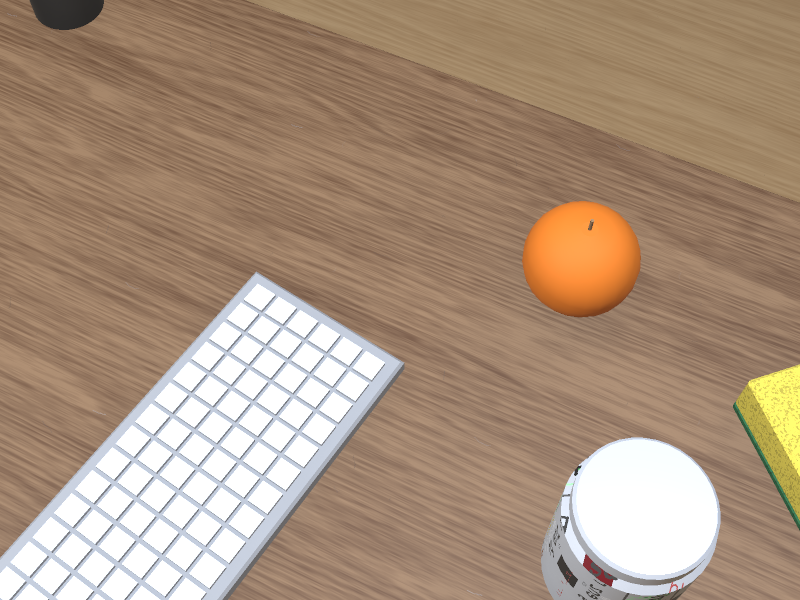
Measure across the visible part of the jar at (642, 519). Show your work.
Actual size ≈ 9.1 cm
Opposite edges: (552, 519), (719, 519)
Size in pixels = 719 - 552 = 167 px
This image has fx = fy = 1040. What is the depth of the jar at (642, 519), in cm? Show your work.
Depth = focal length × actual size / size in pixels = 1040 × 9.1 / 167 = 56.7 cm
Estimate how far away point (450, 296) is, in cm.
75.7
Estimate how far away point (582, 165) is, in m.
0.819
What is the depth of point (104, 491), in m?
0.664
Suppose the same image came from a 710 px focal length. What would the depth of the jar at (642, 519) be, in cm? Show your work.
Depth = focal length × actual size / size in pixels = 710 × 9.1 / 167 = 38.7 cm
